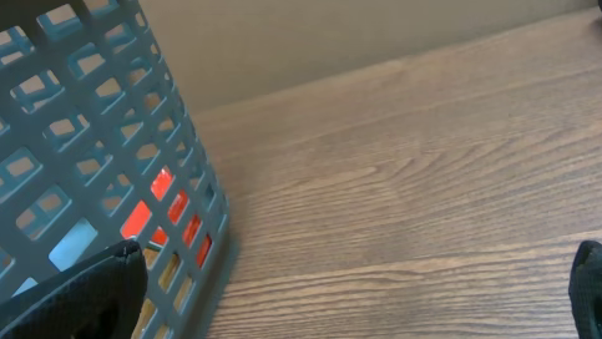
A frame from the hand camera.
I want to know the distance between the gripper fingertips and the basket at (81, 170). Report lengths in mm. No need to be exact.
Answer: 177
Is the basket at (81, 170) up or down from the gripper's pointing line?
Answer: down
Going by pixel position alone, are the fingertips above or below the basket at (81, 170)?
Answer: below
